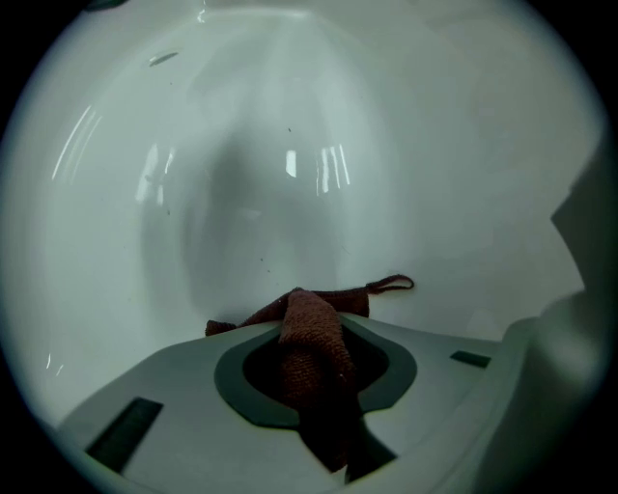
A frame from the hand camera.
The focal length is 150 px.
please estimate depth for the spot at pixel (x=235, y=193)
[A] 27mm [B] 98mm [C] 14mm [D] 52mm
B
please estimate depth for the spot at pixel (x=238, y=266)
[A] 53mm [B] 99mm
B
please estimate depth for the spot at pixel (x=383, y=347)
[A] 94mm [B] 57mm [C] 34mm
B
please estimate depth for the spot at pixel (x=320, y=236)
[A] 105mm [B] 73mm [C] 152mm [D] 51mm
A
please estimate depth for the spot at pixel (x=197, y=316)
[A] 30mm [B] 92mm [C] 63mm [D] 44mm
B
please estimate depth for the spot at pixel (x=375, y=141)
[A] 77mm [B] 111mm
B
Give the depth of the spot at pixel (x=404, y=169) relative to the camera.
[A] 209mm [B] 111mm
B
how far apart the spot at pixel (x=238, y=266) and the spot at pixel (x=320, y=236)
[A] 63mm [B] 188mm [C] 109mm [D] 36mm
A
